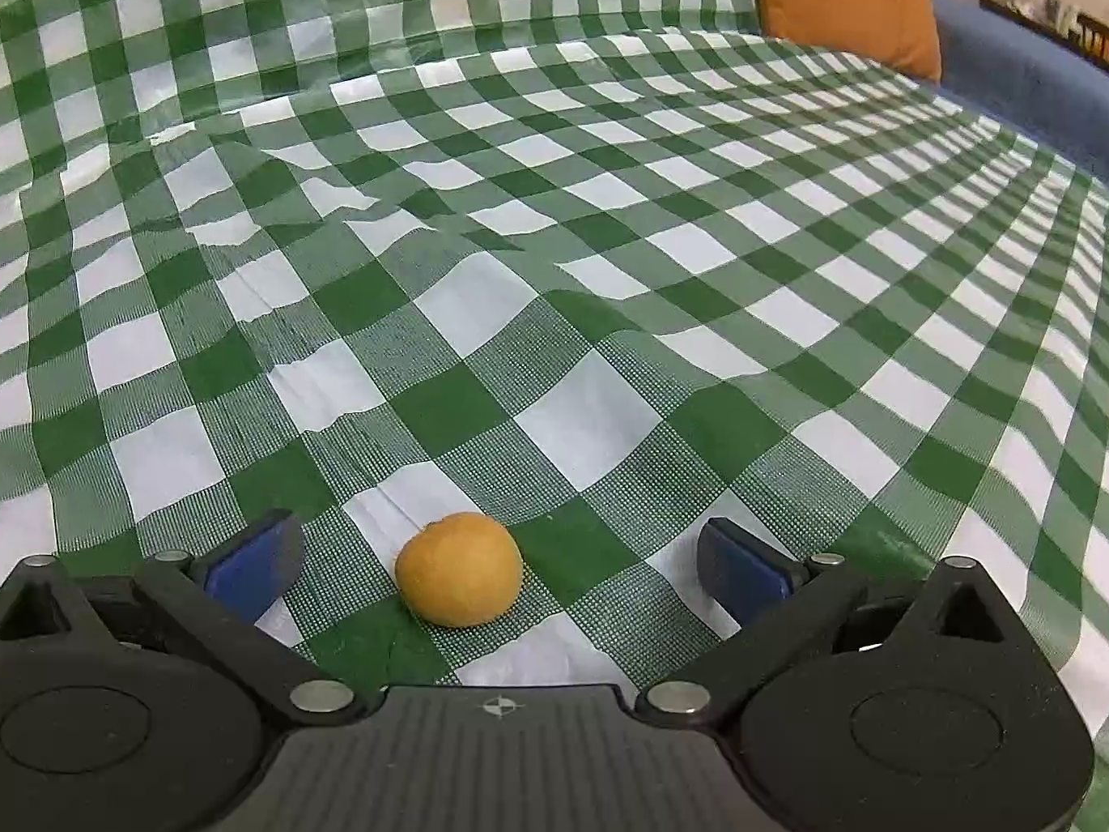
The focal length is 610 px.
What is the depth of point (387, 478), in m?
0.156
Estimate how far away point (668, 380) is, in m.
0.167
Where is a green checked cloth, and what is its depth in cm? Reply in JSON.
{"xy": [374, 188], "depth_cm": 27.3}
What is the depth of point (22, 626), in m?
0.062
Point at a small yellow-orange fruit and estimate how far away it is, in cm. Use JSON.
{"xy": [459, 576], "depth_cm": 11.9}
